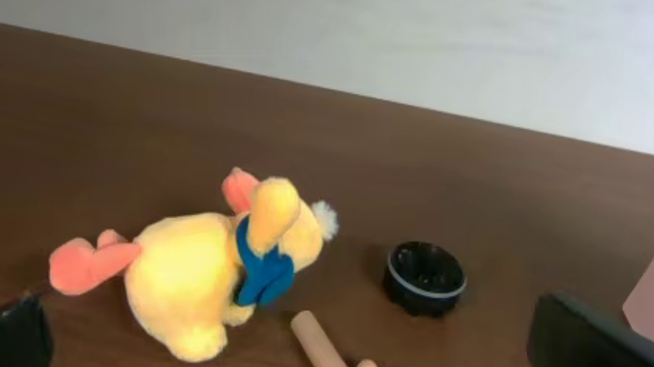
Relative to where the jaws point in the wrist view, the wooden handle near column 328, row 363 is 15.7 cm down.
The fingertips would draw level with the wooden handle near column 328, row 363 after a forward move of 12.4 cm.
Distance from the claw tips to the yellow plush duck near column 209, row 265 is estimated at 17.9 cm.
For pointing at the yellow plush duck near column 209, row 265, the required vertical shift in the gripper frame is down.
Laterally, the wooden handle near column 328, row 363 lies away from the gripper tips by 1.9 cm right.
